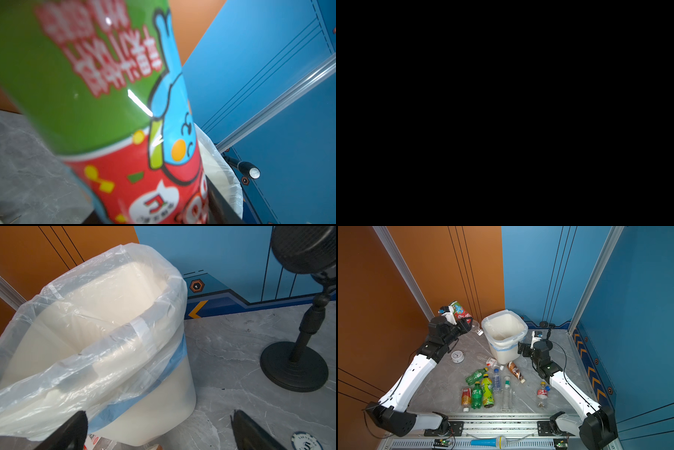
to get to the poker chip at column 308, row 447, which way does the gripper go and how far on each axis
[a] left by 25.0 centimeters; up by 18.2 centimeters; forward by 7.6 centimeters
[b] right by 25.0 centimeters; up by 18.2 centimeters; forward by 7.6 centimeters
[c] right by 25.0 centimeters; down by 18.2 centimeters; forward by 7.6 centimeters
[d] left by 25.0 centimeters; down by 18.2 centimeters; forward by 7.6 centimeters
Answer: [c]
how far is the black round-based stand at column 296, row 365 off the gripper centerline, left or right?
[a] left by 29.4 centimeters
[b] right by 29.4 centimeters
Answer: [b]
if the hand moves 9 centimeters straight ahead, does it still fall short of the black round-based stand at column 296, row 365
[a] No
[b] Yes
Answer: [b]
